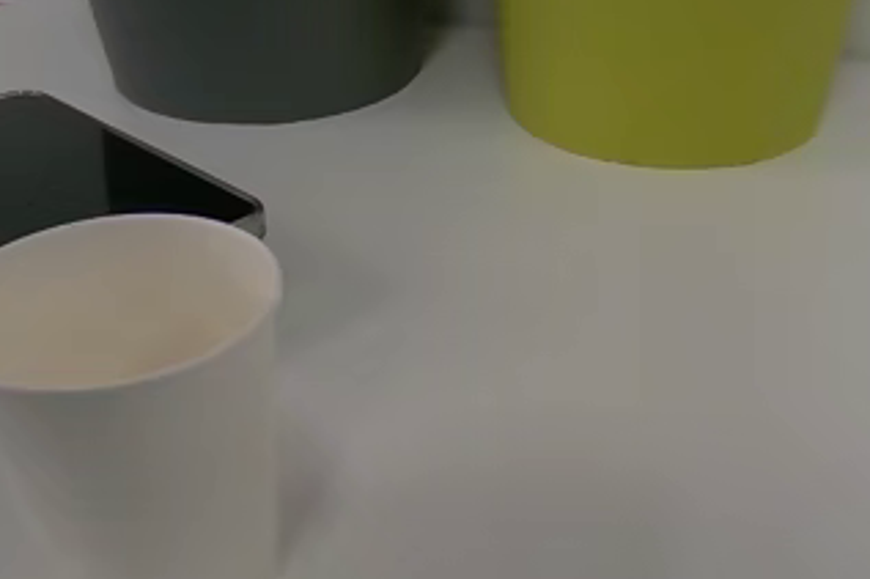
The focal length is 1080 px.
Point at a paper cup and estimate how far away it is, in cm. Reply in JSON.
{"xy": [135, 396], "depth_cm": 20.7}
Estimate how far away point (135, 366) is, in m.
0.27
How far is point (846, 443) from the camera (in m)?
0.33
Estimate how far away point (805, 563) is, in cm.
28.8
